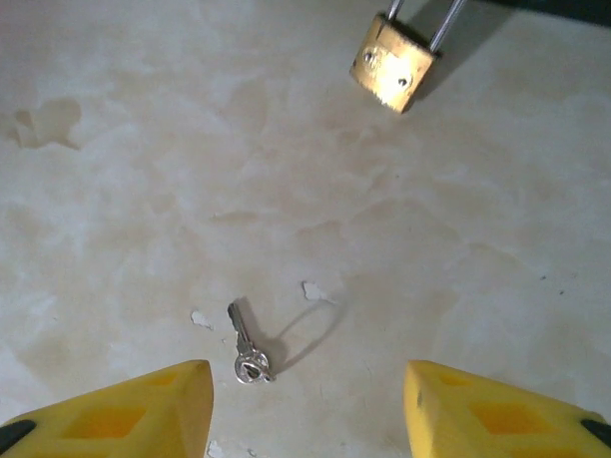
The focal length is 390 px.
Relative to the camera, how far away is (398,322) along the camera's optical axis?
0.156 metres

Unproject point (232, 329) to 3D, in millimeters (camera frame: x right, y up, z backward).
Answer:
(-31, -43, -168)

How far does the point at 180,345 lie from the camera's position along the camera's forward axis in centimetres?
17.1

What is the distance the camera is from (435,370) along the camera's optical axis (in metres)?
0.082

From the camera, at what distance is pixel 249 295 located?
6.63 inches

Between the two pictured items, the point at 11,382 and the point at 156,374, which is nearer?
the point at 156,374

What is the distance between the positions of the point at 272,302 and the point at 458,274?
7.7cm

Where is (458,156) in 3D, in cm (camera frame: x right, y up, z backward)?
(6.2, 3.0, -16.0)

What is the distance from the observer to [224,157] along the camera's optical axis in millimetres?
179

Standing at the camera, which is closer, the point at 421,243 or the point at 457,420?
the point at 457,420

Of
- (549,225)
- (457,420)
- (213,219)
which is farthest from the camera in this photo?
(213,219)

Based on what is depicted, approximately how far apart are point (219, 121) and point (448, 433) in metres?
0.157

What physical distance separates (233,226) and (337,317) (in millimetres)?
60

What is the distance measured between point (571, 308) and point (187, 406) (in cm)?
14.1

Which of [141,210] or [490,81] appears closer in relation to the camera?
[490,81]

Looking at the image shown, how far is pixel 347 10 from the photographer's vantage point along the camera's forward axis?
0.580ft

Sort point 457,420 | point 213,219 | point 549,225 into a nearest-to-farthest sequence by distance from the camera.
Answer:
point 457,420 < point 549,225 < point 213,219

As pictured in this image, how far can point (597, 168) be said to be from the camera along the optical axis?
150mm

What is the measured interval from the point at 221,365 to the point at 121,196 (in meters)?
0.092

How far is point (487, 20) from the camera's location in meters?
0.164

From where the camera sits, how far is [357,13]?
176mm

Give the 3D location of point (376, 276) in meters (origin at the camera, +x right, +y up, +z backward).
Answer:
(0.029, -0.019, -0.160)

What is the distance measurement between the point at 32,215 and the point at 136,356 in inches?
3.56
